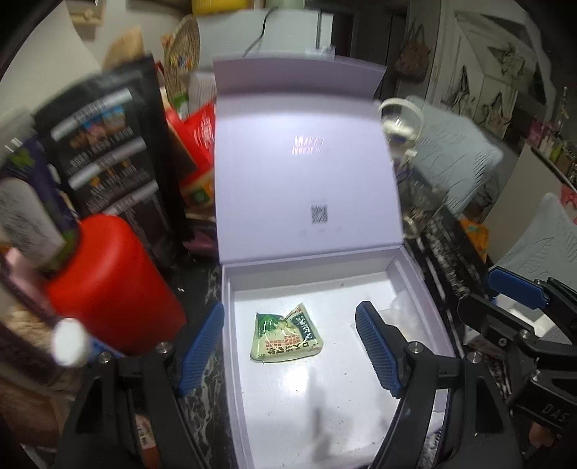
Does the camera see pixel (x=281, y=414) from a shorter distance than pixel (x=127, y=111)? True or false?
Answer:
False.
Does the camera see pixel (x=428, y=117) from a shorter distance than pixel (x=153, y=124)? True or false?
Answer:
False.
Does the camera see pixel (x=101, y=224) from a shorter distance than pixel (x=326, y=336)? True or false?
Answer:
True.
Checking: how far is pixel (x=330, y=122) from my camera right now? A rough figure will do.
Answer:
Somewhere near 248 mm.
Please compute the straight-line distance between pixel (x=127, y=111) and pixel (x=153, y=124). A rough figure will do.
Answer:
Looks like 32 mm.
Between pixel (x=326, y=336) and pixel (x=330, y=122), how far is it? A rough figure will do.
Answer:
Estimated: 260 mm.
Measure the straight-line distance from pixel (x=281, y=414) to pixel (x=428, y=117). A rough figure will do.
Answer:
Roughly 826 mm.
